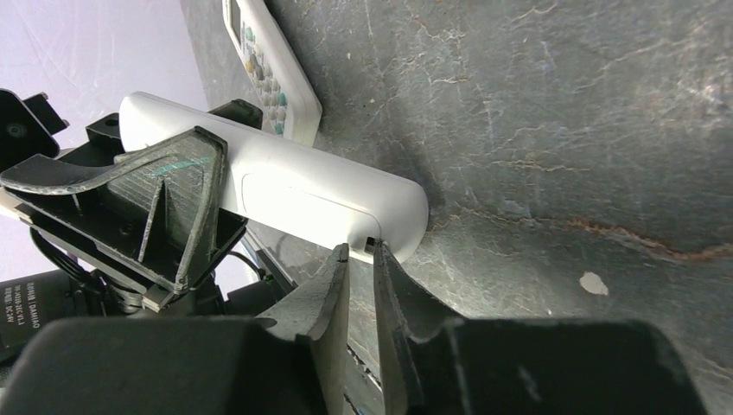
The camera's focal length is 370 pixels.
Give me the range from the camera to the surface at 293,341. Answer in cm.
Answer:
4.3 centimetres
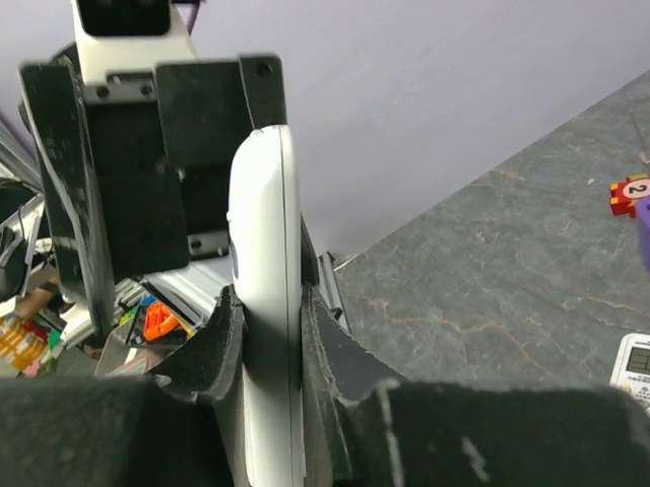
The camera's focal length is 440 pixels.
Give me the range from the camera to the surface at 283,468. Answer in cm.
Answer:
12.6 centimetres
